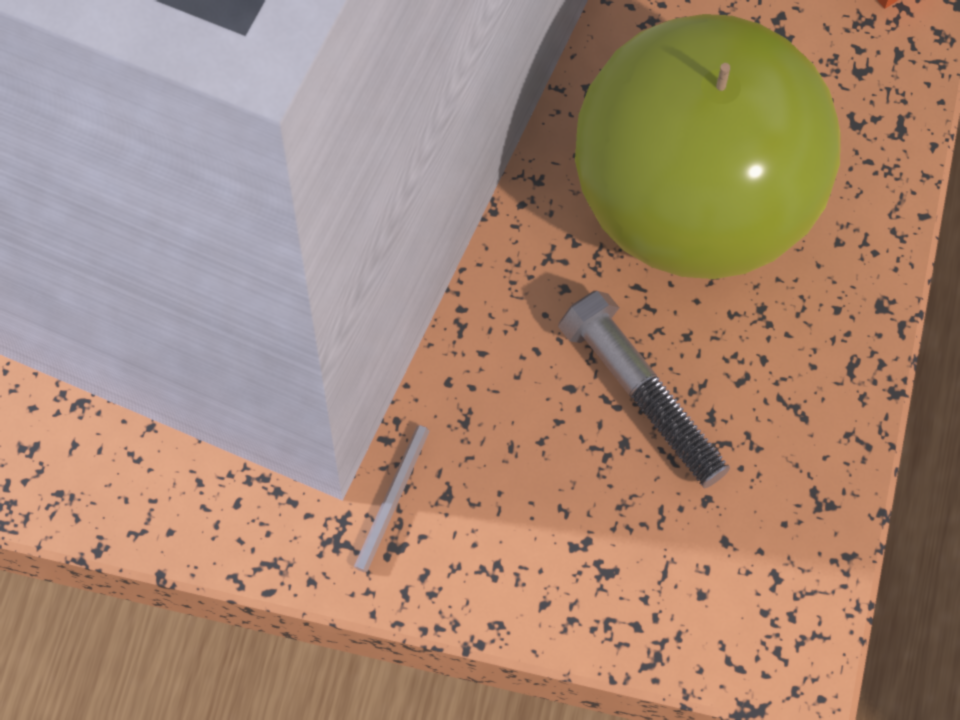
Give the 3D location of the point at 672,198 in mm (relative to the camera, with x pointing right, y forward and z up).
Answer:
(52, 561, 43)

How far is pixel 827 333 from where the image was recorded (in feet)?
1.993

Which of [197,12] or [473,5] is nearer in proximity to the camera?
[473,5]

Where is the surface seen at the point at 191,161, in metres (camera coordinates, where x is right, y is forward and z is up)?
(-0.058, 0.417, 0.040)

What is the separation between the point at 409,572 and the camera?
579mm

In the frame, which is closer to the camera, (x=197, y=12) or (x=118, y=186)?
(x=118, y=186)

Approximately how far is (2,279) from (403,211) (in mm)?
108

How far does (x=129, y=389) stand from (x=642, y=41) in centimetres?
17.1

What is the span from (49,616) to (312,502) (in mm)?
680

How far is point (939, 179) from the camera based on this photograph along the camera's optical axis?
0.627 meters

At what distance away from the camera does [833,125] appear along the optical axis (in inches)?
22.67

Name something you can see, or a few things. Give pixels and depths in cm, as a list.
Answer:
- bolt (642, 384): 58.8 cm

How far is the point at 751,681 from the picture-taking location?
568 mm

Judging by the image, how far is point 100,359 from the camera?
22.23 inches

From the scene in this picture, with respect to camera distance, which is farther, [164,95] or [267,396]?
[267,396]

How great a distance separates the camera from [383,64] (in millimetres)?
439

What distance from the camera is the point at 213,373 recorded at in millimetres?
533

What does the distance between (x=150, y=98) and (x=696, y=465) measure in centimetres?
23.4
